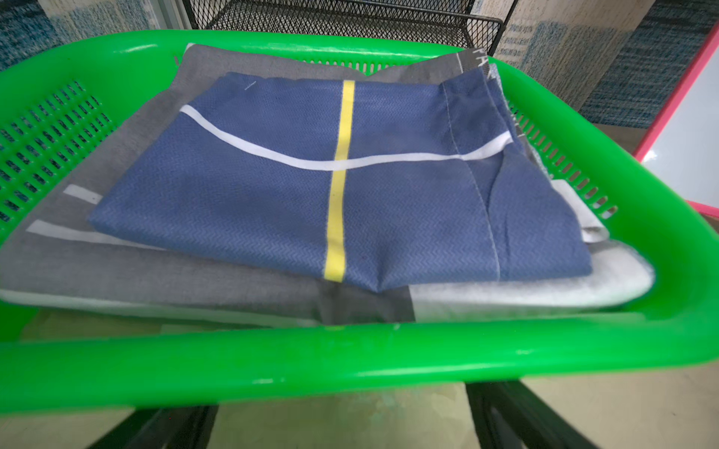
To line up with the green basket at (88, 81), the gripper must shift left.
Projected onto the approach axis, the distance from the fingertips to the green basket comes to 5.2 inches.
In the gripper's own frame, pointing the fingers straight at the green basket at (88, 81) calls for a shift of 7.1 inches left and 3.5 inches up.
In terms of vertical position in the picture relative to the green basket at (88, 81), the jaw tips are further down.
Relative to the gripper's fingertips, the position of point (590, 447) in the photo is lower.
